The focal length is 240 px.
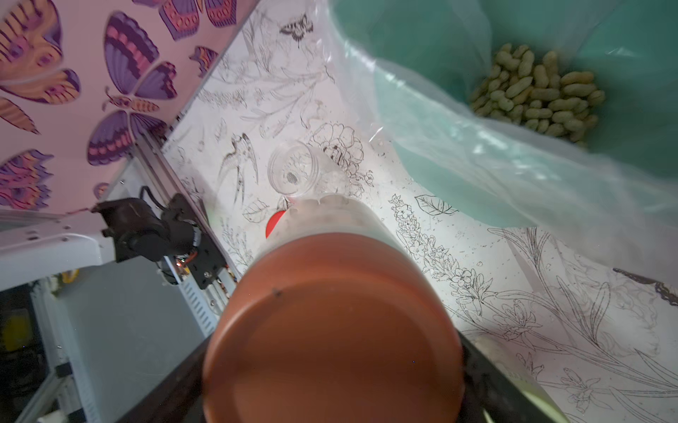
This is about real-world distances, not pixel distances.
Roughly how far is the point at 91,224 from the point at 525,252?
1.880 feet

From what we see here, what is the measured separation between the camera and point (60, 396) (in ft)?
1.900

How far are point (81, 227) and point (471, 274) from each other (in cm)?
52.3

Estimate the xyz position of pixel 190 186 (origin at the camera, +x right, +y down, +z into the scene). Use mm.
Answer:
(-310, -42, 517)

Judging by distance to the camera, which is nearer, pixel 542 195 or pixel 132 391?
pixel 542 195

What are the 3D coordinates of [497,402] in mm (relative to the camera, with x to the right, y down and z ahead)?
(44, 48, 63)

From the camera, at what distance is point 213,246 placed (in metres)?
0.461

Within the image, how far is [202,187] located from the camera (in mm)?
504

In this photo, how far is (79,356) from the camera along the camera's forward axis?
1.883 ft

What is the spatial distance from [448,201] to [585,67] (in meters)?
0.184

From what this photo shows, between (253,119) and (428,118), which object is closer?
(428,118)

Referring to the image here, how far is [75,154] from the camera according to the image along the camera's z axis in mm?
536

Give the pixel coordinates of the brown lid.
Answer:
(330, 330)

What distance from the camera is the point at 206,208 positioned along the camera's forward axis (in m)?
0.493

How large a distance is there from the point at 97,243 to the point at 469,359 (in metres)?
0.435

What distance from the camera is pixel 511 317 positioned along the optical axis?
28.6cm

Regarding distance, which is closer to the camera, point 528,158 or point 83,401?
point 528,158

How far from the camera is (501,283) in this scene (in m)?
0.294
